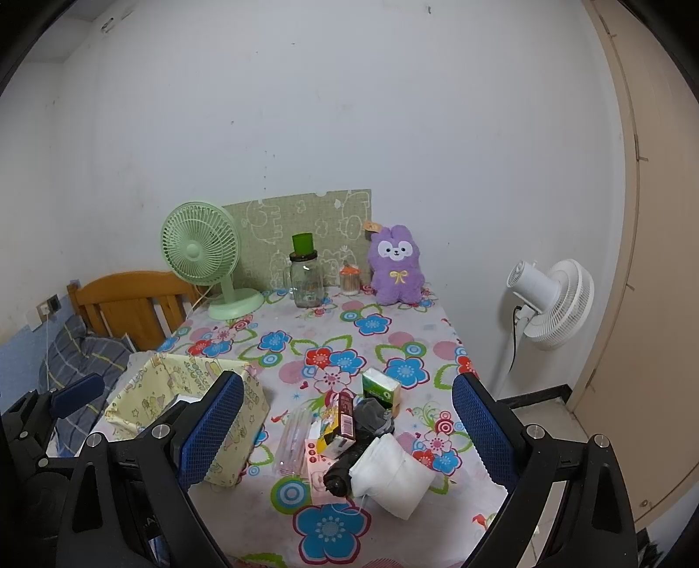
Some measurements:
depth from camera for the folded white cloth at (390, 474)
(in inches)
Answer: 9.2 in
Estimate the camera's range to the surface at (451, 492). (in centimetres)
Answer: 23.6 cm
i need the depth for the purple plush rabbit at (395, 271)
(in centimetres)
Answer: 65.8 cm
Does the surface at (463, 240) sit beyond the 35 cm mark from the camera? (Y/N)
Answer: Y
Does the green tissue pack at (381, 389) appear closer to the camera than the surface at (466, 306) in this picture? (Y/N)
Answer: Y
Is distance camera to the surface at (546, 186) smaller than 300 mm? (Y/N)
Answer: N
